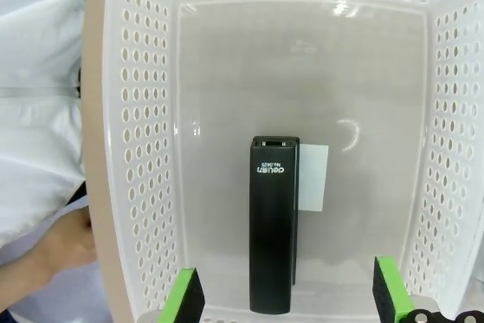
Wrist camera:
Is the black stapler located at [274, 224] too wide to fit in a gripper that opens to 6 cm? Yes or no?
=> No.
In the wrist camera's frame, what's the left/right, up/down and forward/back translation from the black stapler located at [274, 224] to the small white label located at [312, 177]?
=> Right 3.0 cm, up 2.9 cm, forward 3.5 cm.
